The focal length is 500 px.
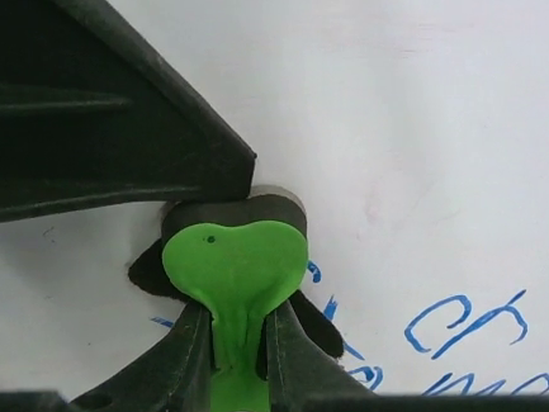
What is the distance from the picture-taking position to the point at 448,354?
19.2cm

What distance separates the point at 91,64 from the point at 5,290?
82 millimetres

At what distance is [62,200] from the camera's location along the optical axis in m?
0.107

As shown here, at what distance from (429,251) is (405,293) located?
0.72 inches

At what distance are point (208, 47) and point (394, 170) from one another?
60 millimetres

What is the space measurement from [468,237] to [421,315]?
0.116 feet

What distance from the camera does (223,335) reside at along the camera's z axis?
124mm

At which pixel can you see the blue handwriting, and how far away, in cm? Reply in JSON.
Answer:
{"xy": [462, 322], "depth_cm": 18.2}

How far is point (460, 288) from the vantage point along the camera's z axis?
0.170 m

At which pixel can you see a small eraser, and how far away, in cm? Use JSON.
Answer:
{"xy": [232, 268], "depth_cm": 11.8}

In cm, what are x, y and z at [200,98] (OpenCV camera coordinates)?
(-1.6, -2.3, 11.0)

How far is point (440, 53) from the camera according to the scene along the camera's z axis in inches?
4.70

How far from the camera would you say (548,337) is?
0.645 ft

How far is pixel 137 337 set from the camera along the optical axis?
0.163m

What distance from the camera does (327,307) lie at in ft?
0.538

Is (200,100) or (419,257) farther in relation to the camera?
(419,257)

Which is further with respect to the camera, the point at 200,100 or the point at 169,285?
the point at 169,285

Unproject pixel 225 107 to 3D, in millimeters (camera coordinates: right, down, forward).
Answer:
(-12, -23, 118)

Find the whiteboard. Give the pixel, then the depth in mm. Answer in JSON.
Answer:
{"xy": [465, 123], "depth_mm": 132}

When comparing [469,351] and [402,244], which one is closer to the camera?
[402,244]
